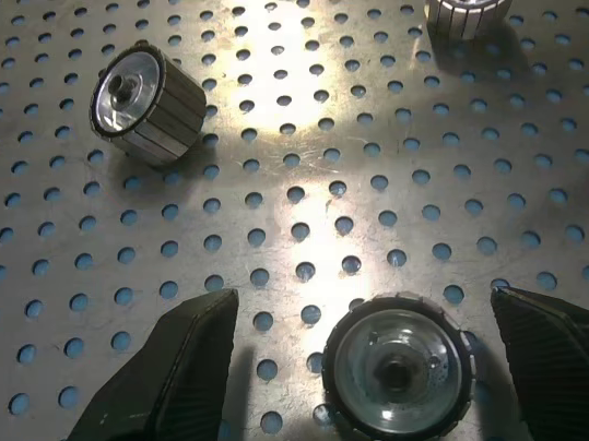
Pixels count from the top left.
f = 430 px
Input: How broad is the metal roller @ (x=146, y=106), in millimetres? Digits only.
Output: 40
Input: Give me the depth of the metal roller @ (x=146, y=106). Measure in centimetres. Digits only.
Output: 14.3
